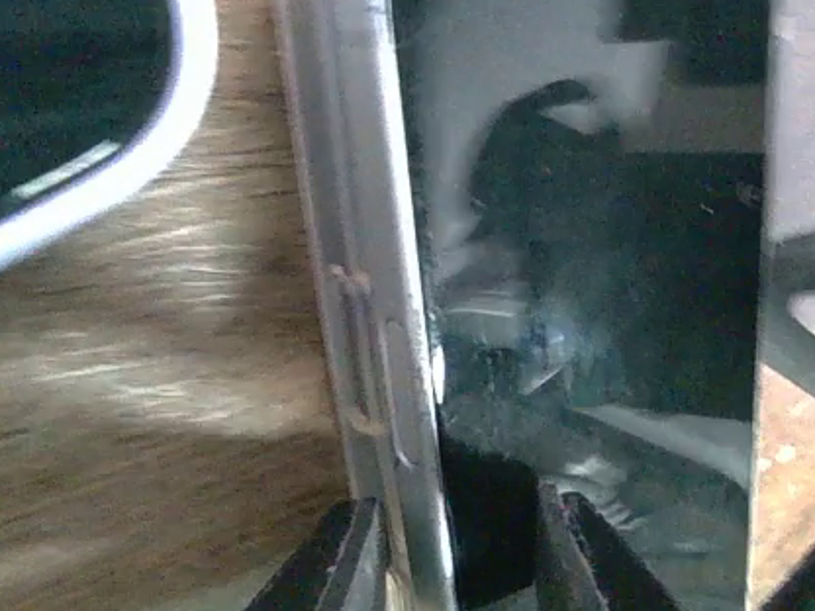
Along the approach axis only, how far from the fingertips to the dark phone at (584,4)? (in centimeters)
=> 1.6 cm
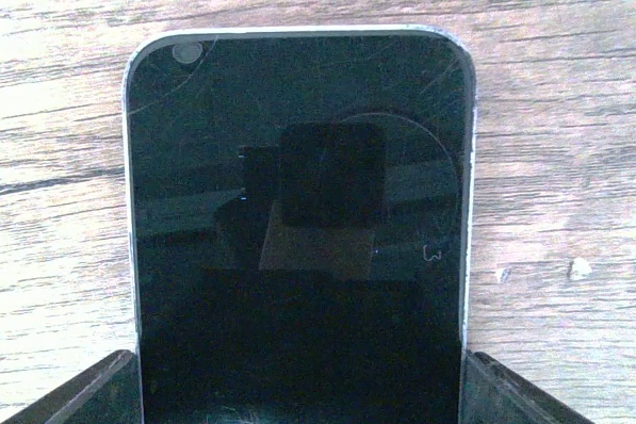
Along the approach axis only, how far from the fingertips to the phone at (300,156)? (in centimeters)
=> 1.0 cm
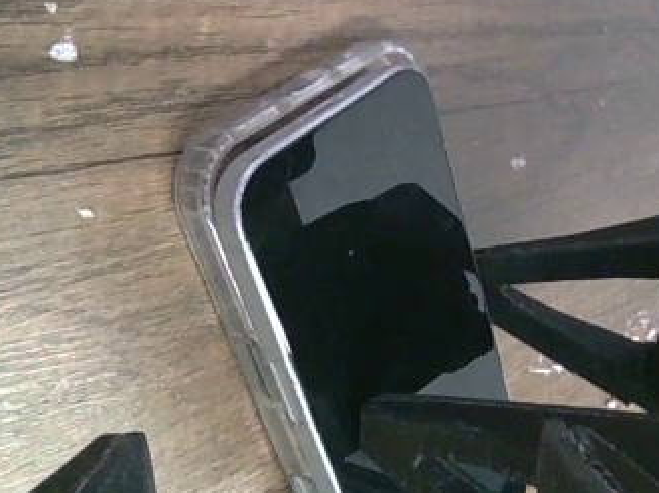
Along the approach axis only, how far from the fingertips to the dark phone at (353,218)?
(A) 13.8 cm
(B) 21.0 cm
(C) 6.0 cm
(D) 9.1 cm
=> (D) 9.1 cm
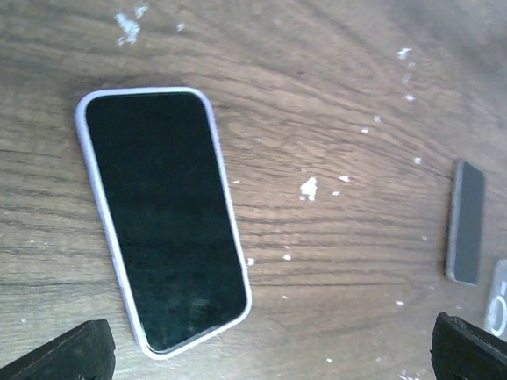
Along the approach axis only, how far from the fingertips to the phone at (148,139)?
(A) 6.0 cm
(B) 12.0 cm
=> (B) 12.0 cm
